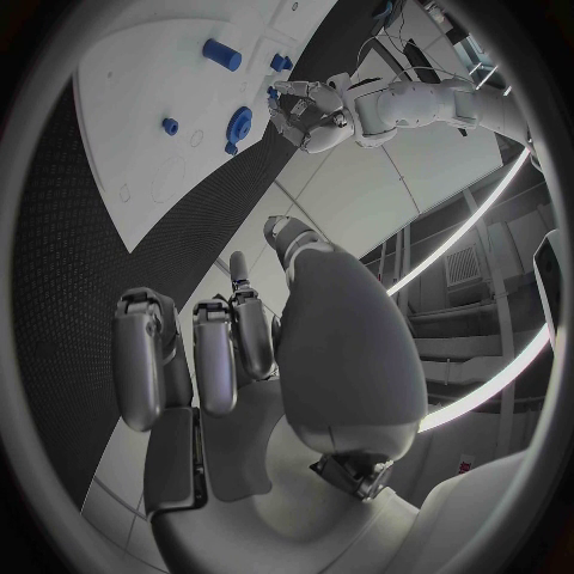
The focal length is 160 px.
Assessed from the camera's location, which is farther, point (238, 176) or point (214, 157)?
point (238, 176)

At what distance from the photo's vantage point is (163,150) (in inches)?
5.29

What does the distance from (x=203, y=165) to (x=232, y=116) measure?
88 millimetres

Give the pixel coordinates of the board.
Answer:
(133, 109)

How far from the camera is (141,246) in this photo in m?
0.202

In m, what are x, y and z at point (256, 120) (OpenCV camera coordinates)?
(-0.061, -0.300, 0.289)

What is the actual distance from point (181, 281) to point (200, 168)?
373 mm

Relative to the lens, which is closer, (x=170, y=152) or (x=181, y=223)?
(x=170, y=152)

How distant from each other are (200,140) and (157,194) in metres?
0.091

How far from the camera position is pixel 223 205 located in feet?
1.596

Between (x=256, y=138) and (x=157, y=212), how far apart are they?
30.6 cm

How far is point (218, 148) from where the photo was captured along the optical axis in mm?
248

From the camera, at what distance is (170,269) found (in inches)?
14.39

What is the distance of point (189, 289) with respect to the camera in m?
0.666

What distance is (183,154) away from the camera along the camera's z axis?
175 millimetres

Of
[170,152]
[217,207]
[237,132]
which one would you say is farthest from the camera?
[217,207]

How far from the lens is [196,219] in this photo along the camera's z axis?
362mm

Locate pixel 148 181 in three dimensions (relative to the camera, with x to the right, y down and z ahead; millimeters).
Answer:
(-169, -105, 143)
